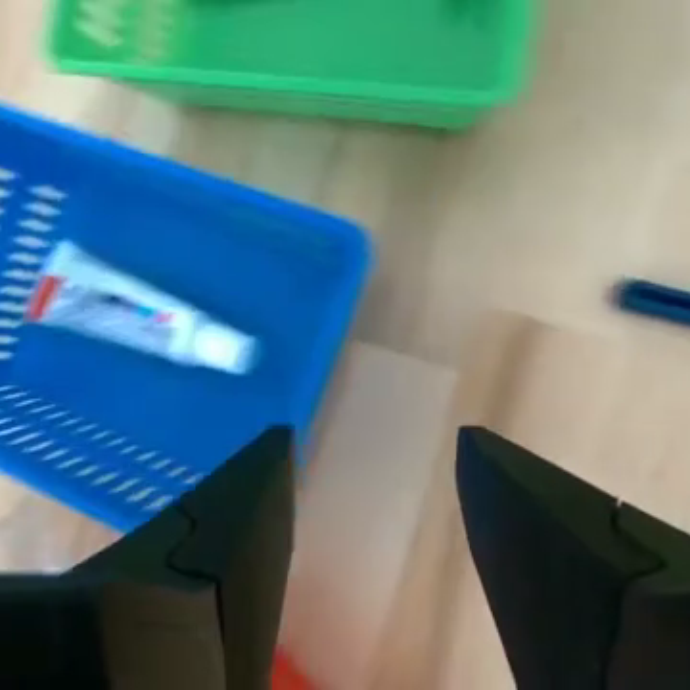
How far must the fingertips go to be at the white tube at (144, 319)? 5.8 inches.
